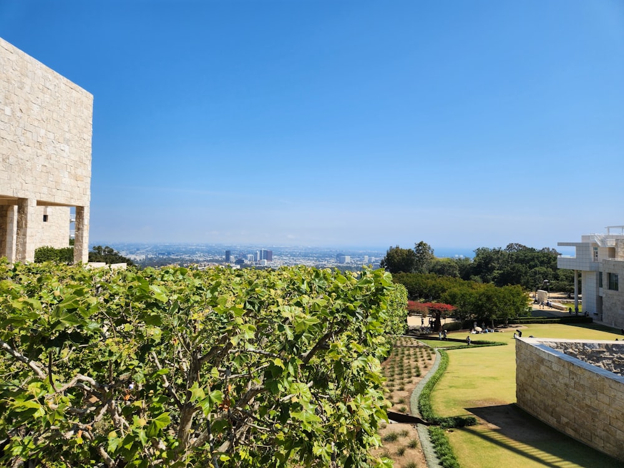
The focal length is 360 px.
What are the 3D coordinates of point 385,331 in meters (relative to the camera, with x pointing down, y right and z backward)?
(4.81, 3.61, -17.58)

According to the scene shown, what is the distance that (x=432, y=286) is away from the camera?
4509 centimetres

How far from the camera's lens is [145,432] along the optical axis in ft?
10.0

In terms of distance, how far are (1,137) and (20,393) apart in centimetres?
1894

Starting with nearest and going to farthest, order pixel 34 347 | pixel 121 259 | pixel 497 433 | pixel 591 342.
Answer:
1. pixel 34 347
2. pixel 497 433
3. pixel 591 342
4. pixel 121 259

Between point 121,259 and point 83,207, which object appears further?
point 121,259

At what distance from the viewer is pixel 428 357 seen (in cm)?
1906

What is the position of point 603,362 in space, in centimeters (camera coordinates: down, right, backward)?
(434, 988, -1209)

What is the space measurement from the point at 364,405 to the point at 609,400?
819 centimetres

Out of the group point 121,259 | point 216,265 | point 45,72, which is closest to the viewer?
point 216,265

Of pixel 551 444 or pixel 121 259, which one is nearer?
pixel 551 444

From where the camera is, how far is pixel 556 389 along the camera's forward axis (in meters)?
9.86

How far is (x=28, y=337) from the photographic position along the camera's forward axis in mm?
2840

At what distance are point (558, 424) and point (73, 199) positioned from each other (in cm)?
2395

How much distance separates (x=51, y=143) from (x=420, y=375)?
71.2 ft

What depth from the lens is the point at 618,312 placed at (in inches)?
1238

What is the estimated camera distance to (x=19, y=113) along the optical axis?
1717cm

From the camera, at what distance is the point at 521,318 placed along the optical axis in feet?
113

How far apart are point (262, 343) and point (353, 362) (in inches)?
52.6

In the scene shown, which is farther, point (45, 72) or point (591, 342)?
point (45, 72)

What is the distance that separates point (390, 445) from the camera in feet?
30.4

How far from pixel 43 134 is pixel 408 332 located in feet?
96.0

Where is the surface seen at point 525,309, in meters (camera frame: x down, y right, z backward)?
(6.93, 19.69, -32.88)
